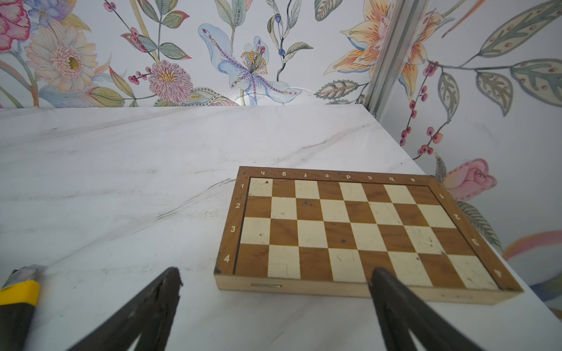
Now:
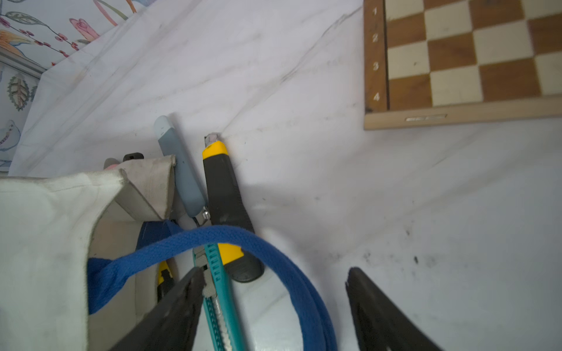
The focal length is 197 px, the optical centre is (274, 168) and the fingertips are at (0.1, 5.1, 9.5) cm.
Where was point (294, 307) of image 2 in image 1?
out of view
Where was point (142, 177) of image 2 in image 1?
out of view
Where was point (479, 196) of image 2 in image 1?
out of view
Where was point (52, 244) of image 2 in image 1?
out of view
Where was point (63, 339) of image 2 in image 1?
out of view
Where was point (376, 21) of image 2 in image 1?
[241, 193]
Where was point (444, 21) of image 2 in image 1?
[282, 207]
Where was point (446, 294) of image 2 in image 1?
out of view
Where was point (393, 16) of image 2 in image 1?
[253, 194]
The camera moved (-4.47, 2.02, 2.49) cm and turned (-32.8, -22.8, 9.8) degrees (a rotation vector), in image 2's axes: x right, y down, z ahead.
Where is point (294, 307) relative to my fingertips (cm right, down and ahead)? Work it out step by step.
Same point in image 1: out of view, so can't triangulate
Depth by eye: about 13.1 cm
Right of the camera: about 1.3 cm
Down from the camera: about 8.7 cm
From the fingertips = (right, down, depth) - fingertips = (1.3, 8.7, 13.1) - (0.1, 5.1, 9.5) = (1.2, 3.6, 3.6) cm
Between the fingers? no
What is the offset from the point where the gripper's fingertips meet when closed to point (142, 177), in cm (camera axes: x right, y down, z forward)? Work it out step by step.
Same point in image 1: out of view, so can't triangulate
Depth by eye: about 24.7 cm
Right of the camera = (x - centre x) * depth / focal length = (142 - 274) * 24.7 / 197 = -16.6 cm
Down from the camera = (y - centre y) * depth / focal length = (177 - 168) * 24.7 / 197 = 1.1 cm
From the fingertips = (right, down, depth) - fingertips = (-16.6, 1.1, 24.7) - (0.1, 5.1, 9.5) = (-16.7, -4.0, 15.2) cm
Between the fingers? no
